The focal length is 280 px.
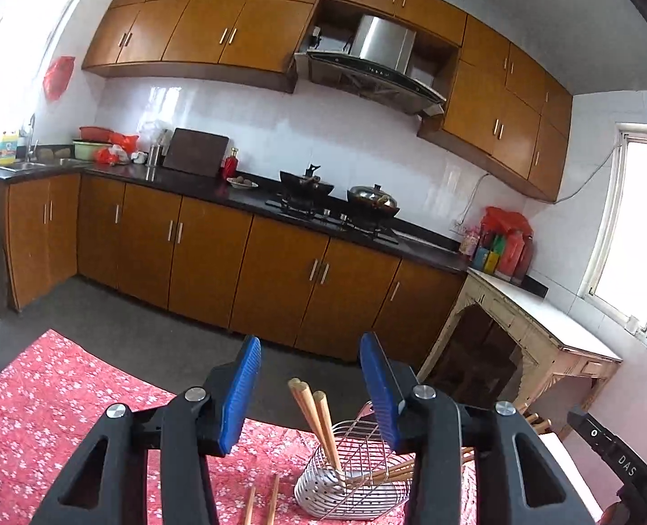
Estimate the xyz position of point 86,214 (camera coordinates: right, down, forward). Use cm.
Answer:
(-138.2, -29.9, 117.5)

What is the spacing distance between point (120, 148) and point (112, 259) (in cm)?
79.8

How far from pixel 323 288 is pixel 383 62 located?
1311 millimetres

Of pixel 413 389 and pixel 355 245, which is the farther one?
pixel 355 245

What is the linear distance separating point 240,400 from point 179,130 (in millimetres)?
1965

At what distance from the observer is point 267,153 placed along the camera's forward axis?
1683 millimetres

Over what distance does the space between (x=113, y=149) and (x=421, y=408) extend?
2092 millimetres

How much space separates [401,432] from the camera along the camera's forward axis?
64mm

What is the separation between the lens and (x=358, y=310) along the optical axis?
1431 mm

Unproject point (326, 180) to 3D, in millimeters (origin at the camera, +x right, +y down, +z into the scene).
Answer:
(23, -534, 1754)

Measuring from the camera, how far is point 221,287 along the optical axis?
1.355 m

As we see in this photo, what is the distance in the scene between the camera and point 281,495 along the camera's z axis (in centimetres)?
25.4

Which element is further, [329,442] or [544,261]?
[544,261]

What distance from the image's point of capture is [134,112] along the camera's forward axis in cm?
150.7

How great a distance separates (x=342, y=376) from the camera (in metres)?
1.456

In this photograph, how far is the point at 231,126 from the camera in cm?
161.6
